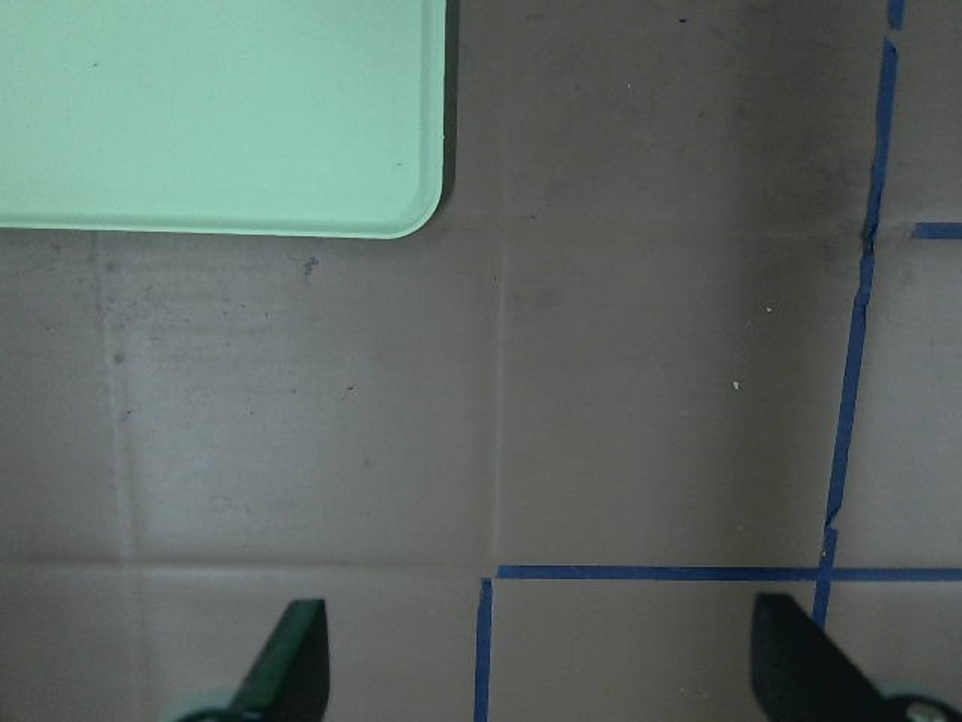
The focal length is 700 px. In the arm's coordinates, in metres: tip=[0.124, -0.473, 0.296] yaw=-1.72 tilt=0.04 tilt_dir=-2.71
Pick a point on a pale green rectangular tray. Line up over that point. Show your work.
Pale green rectangular tray: pixel (208, 116)
Spot straight below the gripper: (496, 391)
Gap right in the image ≈ -0.168 m
Gap up in the image ≈ 0.172 m
Image right, in the arm's axes = (cos(yaw), sin(yaw)) = (cos(-1.72), sin(-1.72)) = (-0.149, -0.989)
Image up, in the arm's axes = (-sin(yaw), cos(yaw)) = (0.989, -0.149)
Move = gap right × image right + gap up × image up = -0.168 × (-0.149, -0.989) + 0.172 × (0.989, -0.149) = (0.195, 0.141) m
New position = tip + move = (0.124, -0.473) + (0.195, 0.141) = (0.319, -0.332) m
Length of the move = √(0.195² + 0.141²) = 0.241 m
Lined up before the move (within 0.02 m)? 0.241 ≥ 0.02, so no
